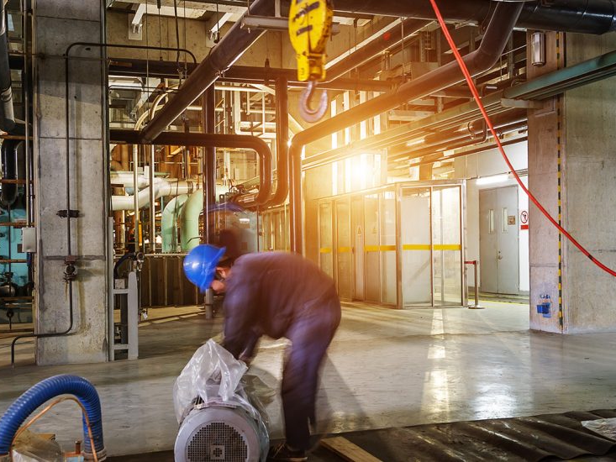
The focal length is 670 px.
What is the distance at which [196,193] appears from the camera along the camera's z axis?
56.5ft

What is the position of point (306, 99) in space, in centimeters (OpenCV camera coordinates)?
(-1, -124, 637)

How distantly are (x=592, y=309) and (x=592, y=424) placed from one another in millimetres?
5295

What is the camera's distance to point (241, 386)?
358 centimetres

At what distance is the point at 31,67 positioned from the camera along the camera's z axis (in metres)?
7.91

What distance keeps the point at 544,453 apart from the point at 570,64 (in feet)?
22.5

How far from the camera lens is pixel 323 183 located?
16918mm

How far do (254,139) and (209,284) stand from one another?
25.1 feet

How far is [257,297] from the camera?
3.95 metres

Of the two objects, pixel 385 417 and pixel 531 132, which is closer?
pixel 385 417

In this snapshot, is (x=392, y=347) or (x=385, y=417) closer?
(x=385, y=417)

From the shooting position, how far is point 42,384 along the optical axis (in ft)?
9.80

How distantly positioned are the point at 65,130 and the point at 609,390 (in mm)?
6227

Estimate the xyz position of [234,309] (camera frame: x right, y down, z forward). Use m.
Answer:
(-0.41, 0.44, 3.77)

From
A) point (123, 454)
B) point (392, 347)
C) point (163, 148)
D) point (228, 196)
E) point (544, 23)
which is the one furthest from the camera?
point (163, 148)

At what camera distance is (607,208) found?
963cm

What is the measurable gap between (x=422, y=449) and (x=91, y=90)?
5727mm

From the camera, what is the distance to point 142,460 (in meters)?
4.10

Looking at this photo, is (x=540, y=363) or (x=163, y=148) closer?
(x=540, y=363)

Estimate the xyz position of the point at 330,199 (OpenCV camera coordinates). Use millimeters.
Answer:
(554, -766, 16384)

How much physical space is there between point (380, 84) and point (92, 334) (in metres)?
5.71

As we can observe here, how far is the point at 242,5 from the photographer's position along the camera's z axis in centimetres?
1095

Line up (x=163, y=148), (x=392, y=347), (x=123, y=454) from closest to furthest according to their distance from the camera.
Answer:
1. (x=123, y=454)
2. (x=392, y=347)
3. (x=163, y=148)
